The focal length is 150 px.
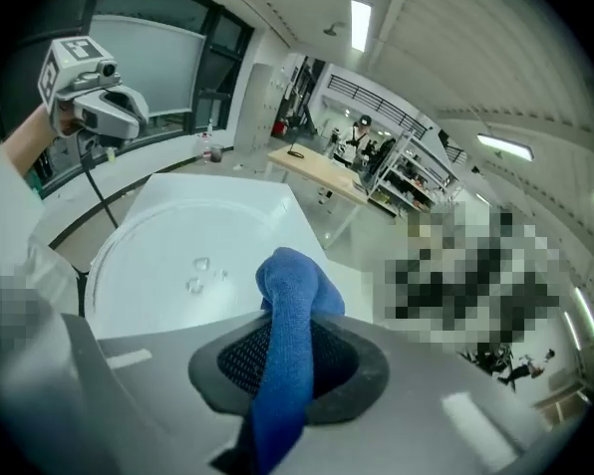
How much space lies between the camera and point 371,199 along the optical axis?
3482 mm

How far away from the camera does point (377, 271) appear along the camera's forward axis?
183.2 cm

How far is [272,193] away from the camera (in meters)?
0.298

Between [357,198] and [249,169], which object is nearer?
[357,198]

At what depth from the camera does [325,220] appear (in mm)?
2172

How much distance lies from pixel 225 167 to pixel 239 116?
3.928 feet

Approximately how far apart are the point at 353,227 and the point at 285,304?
2453 millimetres

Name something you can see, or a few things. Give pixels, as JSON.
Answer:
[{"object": "plate", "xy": [176, 274]}, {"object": "cloth", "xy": [294, 285]}]

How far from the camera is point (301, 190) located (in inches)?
98.66

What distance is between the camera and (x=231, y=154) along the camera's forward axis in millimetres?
2585

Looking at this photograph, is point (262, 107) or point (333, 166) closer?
point (333, 166)

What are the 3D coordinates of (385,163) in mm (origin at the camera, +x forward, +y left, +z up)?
(3138, -2160, 1798)

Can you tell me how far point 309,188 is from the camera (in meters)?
2.671

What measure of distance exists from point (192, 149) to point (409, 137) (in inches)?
159.03

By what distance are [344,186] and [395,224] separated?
270.5 centimetres

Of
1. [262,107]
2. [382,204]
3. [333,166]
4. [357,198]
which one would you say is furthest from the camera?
[382,204]

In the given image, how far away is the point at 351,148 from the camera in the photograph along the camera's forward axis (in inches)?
76.18

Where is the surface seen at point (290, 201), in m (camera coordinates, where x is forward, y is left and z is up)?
(0.303, 0.013, 0.074)
